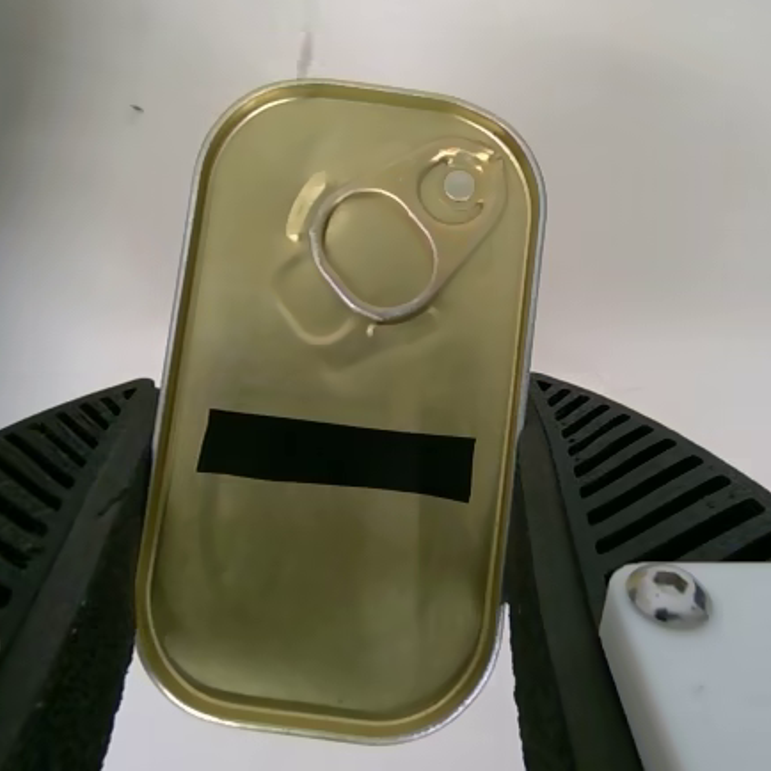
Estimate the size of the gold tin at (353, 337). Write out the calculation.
Real size ≈ 10.5 cm
Edges: (301, 732), (386, 89)
Apparent size = sqrt((386 - 301)^2 + (732 - 89)^2) = 649 px
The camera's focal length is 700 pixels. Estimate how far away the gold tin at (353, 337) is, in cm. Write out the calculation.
Depth = focal length * real size / apparent size = 700 * 10.5 / 649 = 11.3 cm
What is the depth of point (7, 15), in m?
0.237
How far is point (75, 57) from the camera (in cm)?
24.0
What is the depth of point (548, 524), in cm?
9.0
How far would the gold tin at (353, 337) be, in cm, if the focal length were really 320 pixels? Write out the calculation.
Depth = focal length * real size / apparent size = 320 * 10.5 / 649 = 5.2 cm
